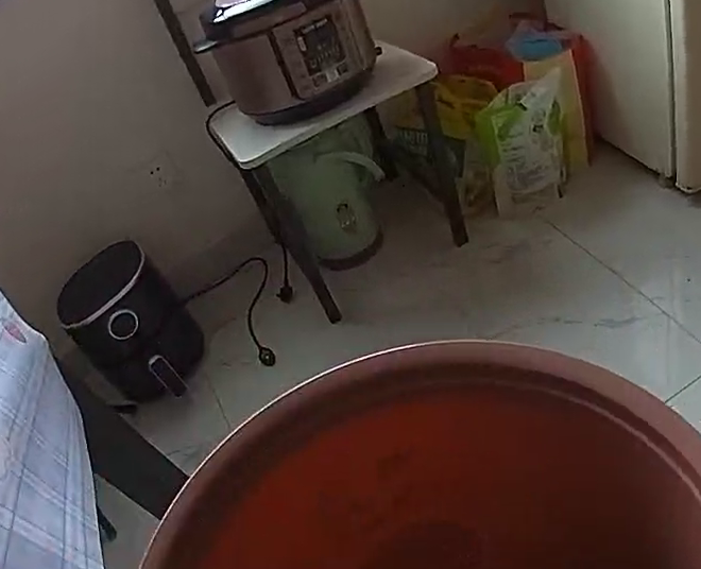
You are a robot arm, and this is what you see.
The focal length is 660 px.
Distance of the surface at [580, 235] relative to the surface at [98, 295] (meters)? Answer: 1.03 m
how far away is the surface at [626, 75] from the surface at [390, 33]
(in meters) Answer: 0.55 m
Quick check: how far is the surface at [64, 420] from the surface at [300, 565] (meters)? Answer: 0.25 m
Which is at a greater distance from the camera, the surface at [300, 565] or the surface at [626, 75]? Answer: the surface at [626, 75]
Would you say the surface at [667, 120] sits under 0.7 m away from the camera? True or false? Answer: false
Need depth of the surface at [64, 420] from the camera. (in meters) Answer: 0.46 m
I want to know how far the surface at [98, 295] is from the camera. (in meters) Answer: 1.36 m
